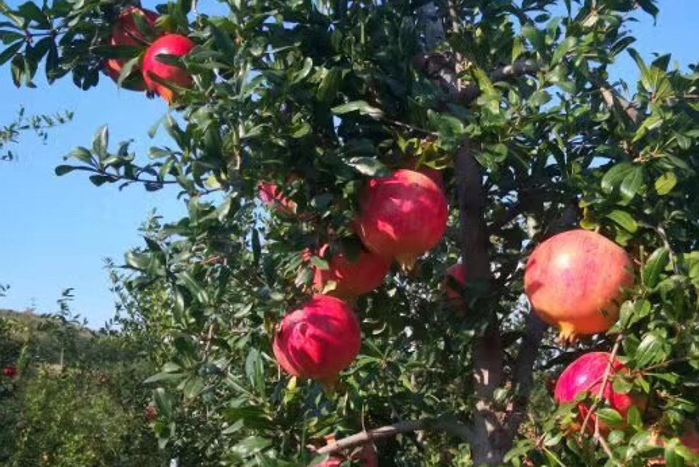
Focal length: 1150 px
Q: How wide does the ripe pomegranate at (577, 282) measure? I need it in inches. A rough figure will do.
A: 4
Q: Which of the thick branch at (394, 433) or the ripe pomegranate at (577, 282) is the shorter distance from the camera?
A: ripe pomegranate
